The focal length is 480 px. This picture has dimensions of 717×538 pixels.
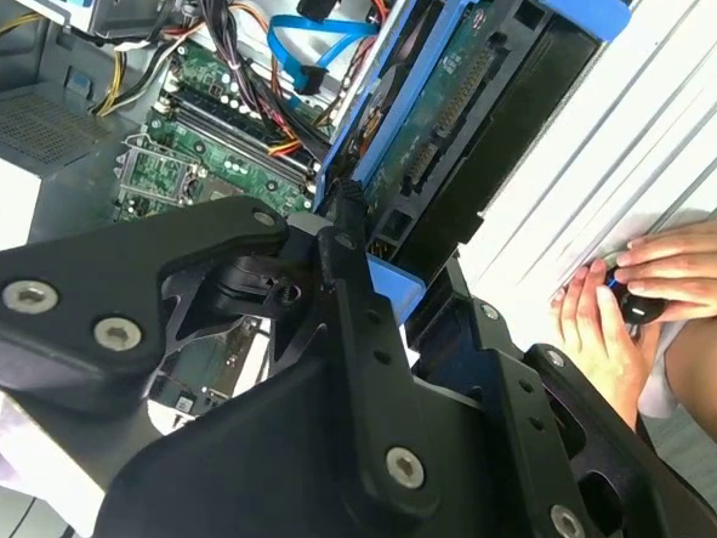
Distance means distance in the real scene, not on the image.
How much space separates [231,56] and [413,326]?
28.7 centimetres

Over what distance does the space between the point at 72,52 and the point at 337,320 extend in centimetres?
46.3

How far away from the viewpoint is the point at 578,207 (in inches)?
18.70

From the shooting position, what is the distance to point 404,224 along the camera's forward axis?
0.411 feet

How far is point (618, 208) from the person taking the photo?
1.556 ft

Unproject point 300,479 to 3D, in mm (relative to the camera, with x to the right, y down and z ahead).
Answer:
(-8, 28, 64)

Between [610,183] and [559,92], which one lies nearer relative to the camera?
[559,92]

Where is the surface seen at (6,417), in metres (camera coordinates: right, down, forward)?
(-0.046, 0.019, 0.062)

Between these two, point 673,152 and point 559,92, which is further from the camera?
point 673,152

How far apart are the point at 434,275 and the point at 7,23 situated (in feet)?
1.304

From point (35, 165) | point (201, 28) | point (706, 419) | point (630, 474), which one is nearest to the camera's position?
point (630, 474)

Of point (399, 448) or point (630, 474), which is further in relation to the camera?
point (630, 474)

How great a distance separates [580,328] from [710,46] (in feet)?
0.899

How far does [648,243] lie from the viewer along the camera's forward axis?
45.6 centimetres

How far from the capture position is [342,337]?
81mm

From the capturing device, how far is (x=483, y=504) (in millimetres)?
71

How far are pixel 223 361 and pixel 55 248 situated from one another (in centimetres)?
43.1

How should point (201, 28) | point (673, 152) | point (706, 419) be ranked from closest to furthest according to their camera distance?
point (201, 28)
point (673, 152)
point (706, 419)

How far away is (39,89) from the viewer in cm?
40.9

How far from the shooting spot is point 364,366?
7.7 cm

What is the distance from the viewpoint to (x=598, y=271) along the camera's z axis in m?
0.482

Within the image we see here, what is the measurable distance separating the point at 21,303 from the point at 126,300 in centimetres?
1.3

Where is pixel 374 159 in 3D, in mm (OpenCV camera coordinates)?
(5, -33, 146)
